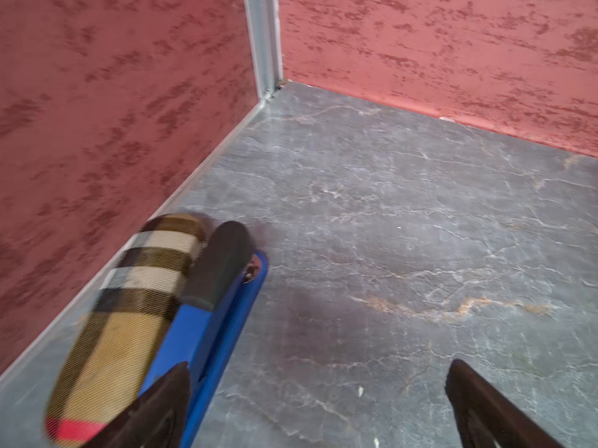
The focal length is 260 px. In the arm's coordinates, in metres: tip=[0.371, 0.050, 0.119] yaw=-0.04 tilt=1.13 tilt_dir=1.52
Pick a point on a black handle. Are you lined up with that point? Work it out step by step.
Black handle: at (220, 265)
Where the gripper would land if it went straight down: (311, 410)
Gap right in the image ≈ -0.064 m
Gap up in the image ≈ 0.075 m
Image right, in the arm's axes = (cos(yaw), sin(yaw)) = (cos(-0.04), sin(-0.04)) = (0.999, -0.040)
Image up, in the arm's axes = (-sin(yaw), cos(yaw)) = (0.040, 0.999)
Move = gap right · image right + gap up · image up = -0.064 · (0.999, -0.040) + 0.075 · (0.040, 0.999) = (-0.061, 0.077) m
Goal = tip + move = (0.371, 0.050) + (-0.061, 0.077) = (0.310, 0.127) m
Distance to move = √((-0.061)² + 0.077²) = 0.098 m
Lined up (within 0.02 m)? 0.098 ≥ 0.02, so no
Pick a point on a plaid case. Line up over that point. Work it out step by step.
Plaid case: at (124, 318)
Where the gripper would land if it went straight down: (311, 410)
Gap right in the image ≈ -0.128 m
Gap up in the image ≈ 0.047 m
Image right, in the arm's axes = (cos(yaw), sin(yaw)) = (cos(-0.04), sin(-0.04)) = (0.999, -0.040)
Image up, in the arm's axes = (-sin(yaw), cos(yaw)) = (0.040, 0.999)
Move = gap right · image right + gap up · image up = -0.128 · (0.999, -0.040) + 0.047 · (0.040, 0.999) = (-0.126, 0.052) m
Goal = tip + move = (0.371, 0.050) + (-0.126, 0.052) = (0.245, 0.102) m
Distance to move = √((-0.126)² + 0.052²) = 0.136 m
Lined up to begin with (within 0.02 m)? 0.136 ≥ 0.02, so no
